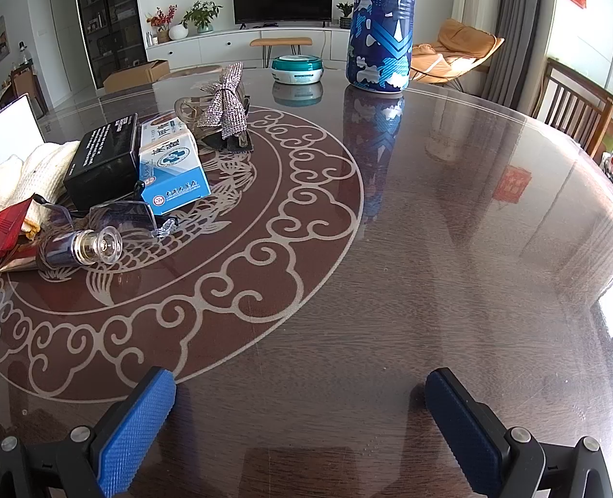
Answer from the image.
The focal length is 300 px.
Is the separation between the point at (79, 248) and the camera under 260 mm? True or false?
true

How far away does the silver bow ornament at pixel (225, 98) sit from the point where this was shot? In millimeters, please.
204 mm

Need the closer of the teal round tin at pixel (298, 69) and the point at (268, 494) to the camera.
the point at (268, 494)

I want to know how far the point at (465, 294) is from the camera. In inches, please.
5.5 in

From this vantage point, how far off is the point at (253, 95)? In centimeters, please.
33.5 cm

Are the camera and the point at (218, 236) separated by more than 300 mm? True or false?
false

